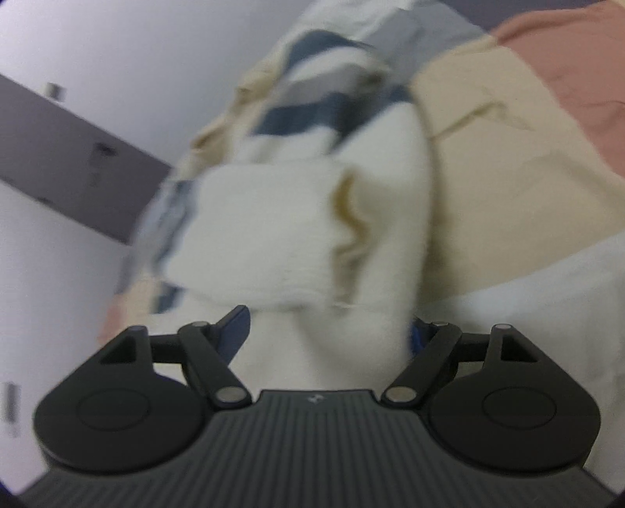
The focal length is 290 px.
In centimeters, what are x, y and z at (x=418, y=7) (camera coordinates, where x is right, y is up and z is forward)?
(13.6, 32.5, 28.3)

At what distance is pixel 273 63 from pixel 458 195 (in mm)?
422

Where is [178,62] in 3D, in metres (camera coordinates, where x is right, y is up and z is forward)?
(-0.592, 0.765, 0.944)

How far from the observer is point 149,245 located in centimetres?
75.1

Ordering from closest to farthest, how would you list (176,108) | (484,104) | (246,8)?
1. (484,104)
2. (246,8)
3. (176,108)

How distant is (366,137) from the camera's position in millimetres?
224

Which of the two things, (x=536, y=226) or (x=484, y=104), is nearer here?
(x=536, y=226)

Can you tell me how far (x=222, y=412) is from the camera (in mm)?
50

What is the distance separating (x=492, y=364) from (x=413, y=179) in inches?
5.54

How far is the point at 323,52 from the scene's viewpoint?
28.7cm

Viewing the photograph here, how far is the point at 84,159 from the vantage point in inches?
48.59

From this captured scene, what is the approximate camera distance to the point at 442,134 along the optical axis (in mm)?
202

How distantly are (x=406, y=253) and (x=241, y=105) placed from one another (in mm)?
432

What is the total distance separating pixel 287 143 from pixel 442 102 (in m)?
0.161

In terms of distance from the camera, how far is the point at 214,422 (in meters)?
0.047

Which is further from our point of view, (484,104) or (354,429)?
(484,104)

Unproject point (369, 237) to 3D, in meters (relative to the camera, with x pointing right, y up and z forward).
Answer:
(0.028, 0.004, 0.157)

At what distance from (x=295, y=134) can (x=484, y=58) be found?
0.674 feet

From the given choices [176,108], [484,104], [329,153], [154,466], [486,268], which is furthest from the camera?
[176,108]

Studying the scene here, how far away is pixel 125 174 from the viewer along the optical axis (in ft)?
4.564

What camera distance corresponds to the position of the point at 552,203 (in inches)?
4.60

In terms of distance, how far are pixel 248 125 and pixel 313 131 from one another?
0.795ft

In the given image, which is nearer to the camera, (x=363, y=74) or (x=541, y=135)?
(x=541, y=135)
